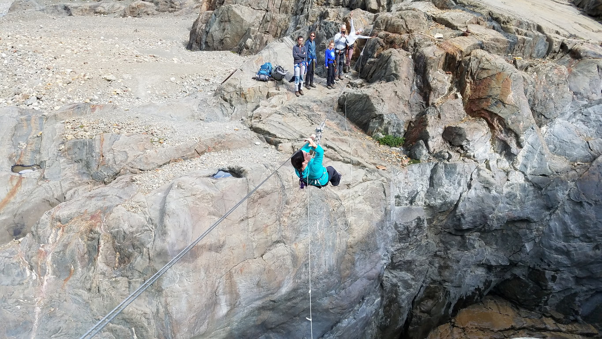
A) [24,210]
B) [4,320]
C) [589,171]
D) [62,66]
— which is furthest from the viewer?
[62,66]

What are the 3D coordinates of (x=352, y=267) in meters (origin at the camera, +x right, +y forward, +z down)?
(1.33, 9.66, 2.51)

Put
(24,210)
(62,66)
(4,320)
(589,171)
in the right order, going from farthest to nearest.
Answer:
(62,66)
(589,171)
(24,210)
(4,320)

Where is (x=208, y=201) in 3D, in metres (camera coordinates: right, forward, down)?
(-2.02, 8.24, 0.71)

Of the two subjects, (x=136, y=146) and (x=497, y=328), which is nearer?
(x=136, y=146)

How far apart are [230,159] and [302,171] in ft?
10.7

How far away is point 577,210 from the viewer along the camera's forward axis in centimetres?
1115

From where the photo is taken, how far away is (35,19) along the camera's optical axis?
2089 centimetres

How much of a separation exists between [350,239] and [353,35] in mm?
7363

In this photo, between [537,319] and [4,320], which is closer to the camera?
[4,320]

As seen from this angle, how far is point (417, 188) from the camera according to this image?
35.0 feet

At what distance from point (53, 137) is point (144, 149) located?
2464 millimetres

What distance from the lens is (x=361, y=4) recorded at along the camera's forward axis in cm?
1550

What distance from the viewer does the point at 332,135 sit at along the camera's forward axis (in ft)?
36.0

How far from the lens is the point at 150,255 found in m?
7.55

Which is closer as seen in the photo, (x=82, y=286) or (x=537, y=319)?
(x=82, y=286)

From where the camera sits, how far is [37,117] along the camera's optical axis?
1026 centimetres

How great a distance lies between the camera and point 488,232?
11.3m

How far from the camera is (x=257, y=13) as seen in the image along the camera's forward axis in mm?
19531

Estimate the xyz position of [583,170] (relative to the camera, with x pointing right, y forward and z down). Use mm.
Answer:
(8331, 11078, 20)

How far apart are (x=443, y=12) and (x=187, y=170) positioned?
11114 millimetres

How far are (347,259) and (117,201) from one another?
5.58 m

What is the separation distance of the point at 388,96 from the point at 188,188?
676 centimetres
